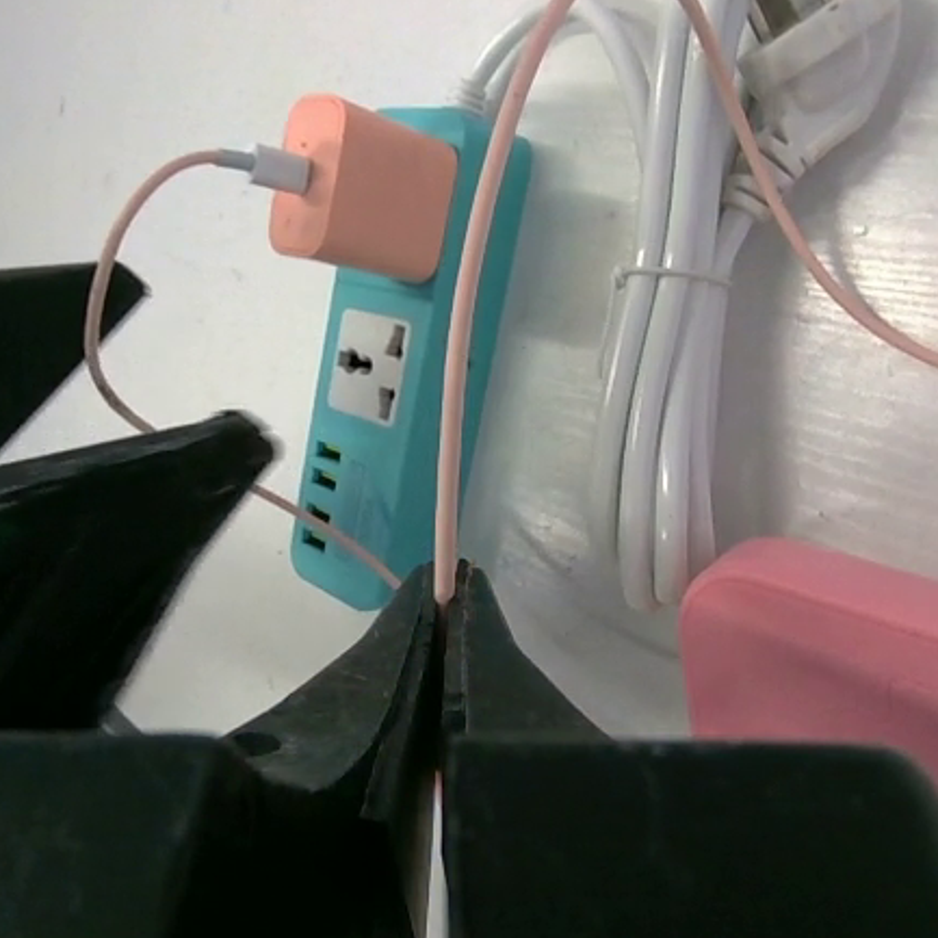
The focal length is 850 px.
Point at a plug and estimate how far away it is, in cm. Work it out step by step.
Position in the image: (371, 209)
Opposite edges: (346, 265), (381, 116)
Span in pixels = sqrt((381 - 346)^2 + (265 - 116)^2) = 153 px
Physical span: about 4.0 cm
Depth = focal length * physical span / span in pixels = 850 * 4.0 / 153 = 22.2 cm
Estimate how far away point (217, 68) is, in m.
0.385
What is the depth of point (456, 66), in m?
0.288
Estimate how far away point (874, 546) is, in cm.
20.1
